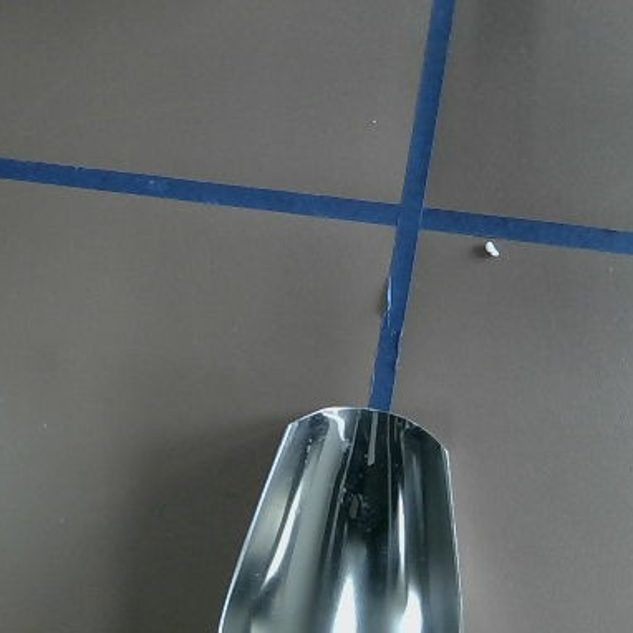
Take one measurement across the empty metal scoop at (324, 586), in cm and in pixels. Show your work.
Actual size: about 9.8 cm
Edges: (237, 561), (461, 626)
Size in the image = sqrt((461 - 237)^2 + (626 - 561)^2) = 233 px
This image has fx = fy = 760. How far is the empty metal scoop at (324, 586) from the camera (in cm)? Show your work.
Distance from the camera = focal length * actual size / size in the image = 760 * 9.8 / 233 = 32.0 cm
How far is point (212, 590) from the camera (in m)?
0.354
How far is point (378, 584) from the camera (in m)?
0.320
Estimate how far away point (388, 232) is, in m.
0.350
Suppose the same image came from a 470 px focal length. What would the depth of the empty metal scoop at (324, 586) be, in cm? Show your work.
Distance from the camera = focal length * actual size / size in the image = 470 * 9.8 / 233 = 19.8 cm
